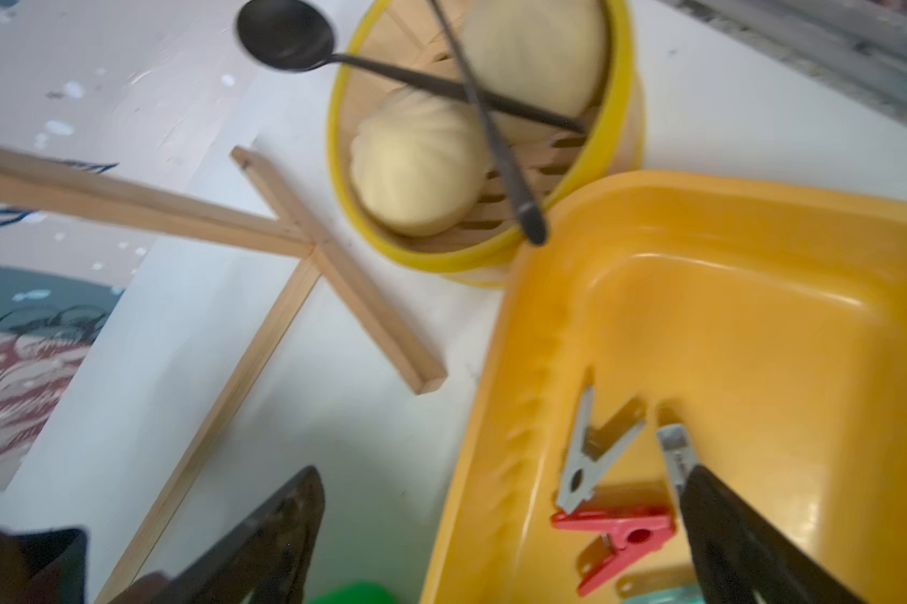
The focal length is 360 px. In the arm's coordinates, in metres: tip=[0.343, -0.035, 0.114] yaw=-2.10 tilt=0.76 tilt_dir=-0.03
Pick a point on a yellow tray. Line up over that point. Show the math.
Yellow tray: pixel (819, 322)
Spot straight below the gripper: (579, 424)
Gap right in the image ~ 0.100 m
Gap up in the image ~ 0.045 m
Image right, in the arm's axes = (cos(yaw), sin(yaw)) = (cos(-2.10), sin(-2.10)) = (-0.505, -0.863)
Image up, in the arm's axes = (-sin(yaw), cos(yaw)) = (0.863, -0.505)
Move = gap right * image right + gap up * image up = 0.100 * (-0.505, -0.863) + 0.045 * (0.863, -0.505) = (-0.012, -0.109) m
Goal = tip + move = (0.343, -0.035) + (-0.012, -0.109) = (0.331, -0.144) m
Distance to move = sqrt((-0.012)**2 + (-0.109)**2) = 0.110 m
Lined up before moving (within 0.02 m)? 0.110 >= 0.02, so no
